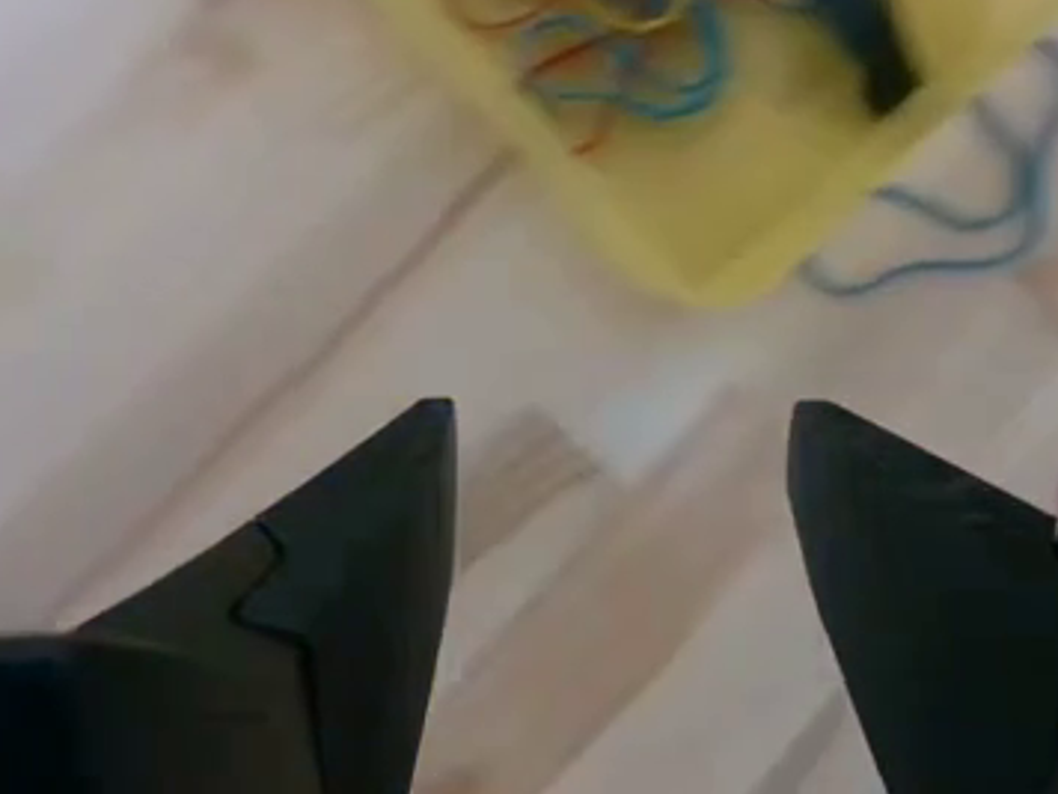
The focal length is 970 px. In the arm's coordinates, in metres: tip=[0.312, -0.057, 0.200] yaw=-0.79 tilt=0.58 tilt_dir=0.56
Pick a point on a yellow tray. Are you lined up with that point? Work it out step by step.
Yellow tray: pixel (714, 194)
Spot straight below the gripper: (484, 469)
Error right in the image ≈ 0.074 m
Error up in the image ≈ 0.089 m
Image right, in the arm's axes = (cos(yaw), sin(yaw)) = (cos(-0.79), sin(-0.79)) = (0.704, -0.710)
Image up, in the arm's axes = (-sin(yaw), cos(yaw)) = (0.710, 0.704)
Move = error right × image right + error up × image up = 0.074 × (0.704, -0.710) + 0.089 × (0.710, 0.704) = (0.115, 0.010) m
New position = tip + move = (0.312, -0.057) + (0.115, 0.010) = (0.427, -0.047) m
Distance to move = √(0.115² + 0.010²) = 0.115 m
Lined up (within 0.02 m)? 0.115 ≥ 0.02, so no
